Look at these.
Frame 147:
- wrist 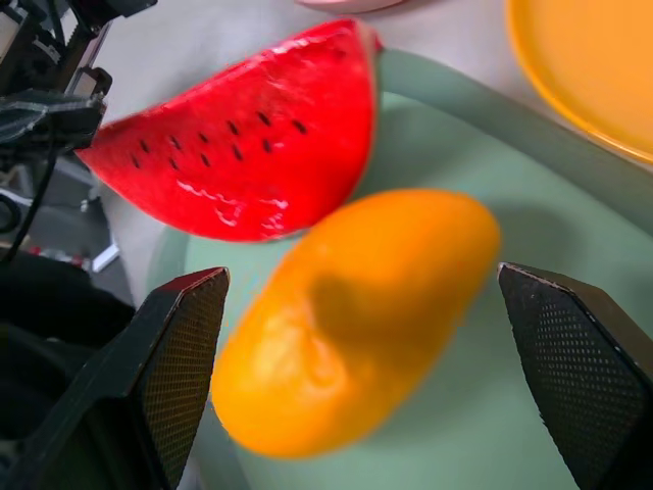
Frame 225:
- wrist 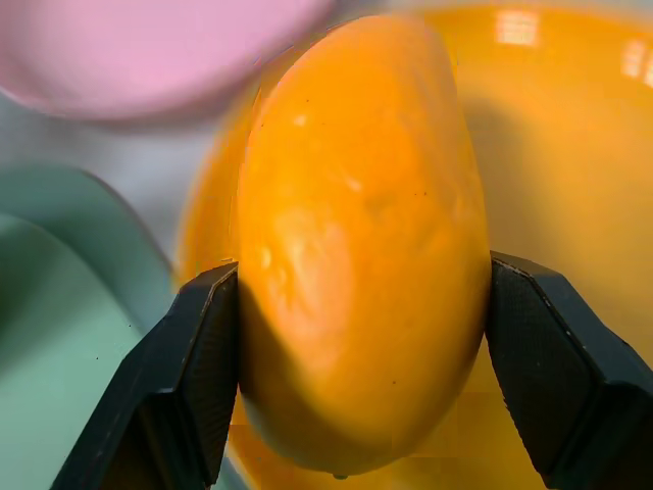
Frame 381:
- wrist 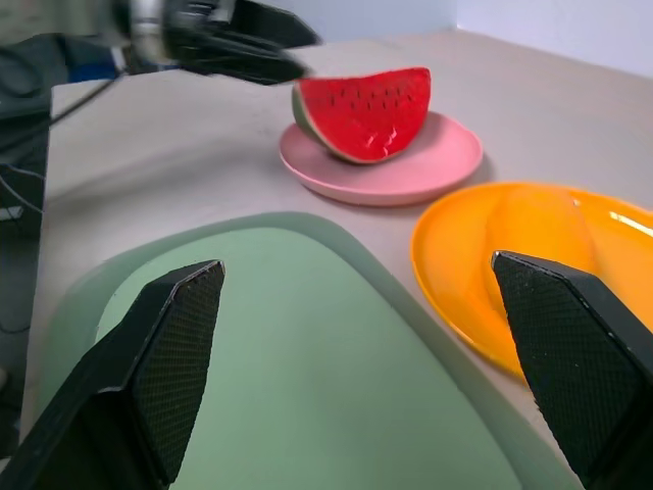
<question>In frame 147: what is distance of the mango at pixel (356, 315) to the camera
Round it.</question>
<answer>The distance between the lens and the mango at pixel (356, 315) is 12 cm.</answer>
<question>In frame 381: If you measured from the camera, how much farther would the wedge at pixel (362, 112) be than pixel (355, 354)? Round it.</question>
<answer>From the viewpoint, the wedge at pixel (362, 112) is farther than pixel (355, 354) by approximately 15 cm.</answer>
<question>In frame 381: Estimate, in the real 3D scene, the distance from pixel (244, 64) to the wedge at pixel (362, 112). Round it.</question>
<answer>The straight-line distance between pixel (244, 64) and the wedge at pixel (362, 112) is 12 cm.</answer>
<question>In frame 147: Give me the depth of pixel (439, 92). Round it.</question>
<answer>By my estimate, pixel (439, 92) is 19 cm from the camera.</answer>
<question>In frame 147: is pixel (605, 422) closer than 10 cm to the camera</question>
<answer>Yes.</answer>
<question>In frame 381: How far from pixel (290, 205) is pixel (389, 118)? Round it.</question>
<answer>distance from pixel (389, 118) to pixel (290, 205) is roughly 13 cm</answer>
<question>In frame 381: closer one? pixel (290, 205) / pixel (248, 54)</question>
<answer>Looking at pixel (290, 205) and pixel (248, 54), what sits nearer the lens is pixel (248, 54).</answer>
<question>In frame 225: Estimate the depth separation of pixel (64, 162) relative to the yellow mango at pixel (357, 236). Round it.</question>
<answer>The depth offset of pixel (64, 162) relative to the yellow mango at pixel (357, 236) is 10 cm.</answer>
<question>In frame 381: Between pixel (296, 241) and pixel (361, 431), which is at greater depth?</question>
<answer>Comparing how far pixel (296, 241) and pixel (361, 431) are from the camera, the farther is pixel (296, 241).</answer>
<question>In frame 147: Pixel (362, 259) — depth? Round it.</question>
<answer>In camera coordinates, pixel (362, 259) has a depth of 12 cm.</answer>
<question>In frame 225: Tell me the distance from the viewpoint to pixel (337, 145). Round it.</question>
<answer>Along the camera's viewing axis, pixel (337, 145) is 8 cm out.</answer>
